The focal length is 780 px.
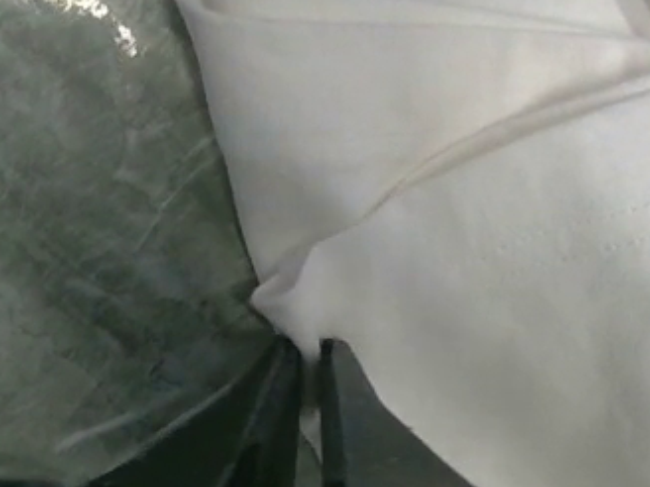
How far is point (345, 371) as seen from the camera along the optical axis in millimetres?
122

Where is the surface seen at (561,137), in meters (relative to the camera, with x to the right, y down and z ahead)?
(0.044, -0.020, 0.143)

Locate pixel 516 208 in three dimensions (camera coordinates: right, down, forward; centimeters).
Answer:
(3.6, -0.6, 14.6)

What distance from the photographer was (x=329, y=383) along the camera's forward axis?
0.117 m

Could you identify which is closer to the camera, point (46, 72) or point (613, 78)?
point (46, 72)

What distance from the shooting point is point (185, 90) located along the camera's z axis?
0.447ft

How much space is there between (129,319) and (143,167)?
0.028 meters

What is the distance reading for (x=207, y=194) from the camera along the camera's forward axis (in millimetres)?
141

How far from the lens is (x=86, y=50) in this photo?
13.0 centimetres

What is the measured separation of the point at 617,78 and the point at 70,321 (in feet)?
0.366

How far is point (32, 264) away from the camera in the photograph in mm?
133

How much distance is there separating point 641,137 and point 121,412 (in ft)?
0.358

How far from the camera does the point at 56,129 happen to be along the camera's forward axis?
13.0cm

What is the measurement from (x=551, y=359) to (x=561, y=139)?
0.044m

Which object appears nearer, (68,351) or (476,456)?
(68,351)

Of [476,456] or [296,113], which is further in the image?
[476,456]

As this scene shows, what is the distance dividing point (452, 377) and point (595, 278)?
1.34 inches

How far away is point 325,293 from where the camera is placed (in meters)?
0.145

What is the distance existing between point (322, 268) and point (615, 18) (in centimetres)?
7.8

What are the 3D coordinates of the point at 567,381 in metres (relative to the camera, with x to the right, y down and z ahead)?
(0.049, 0.028, 0.156)

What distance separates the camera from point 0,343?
0.438 ft
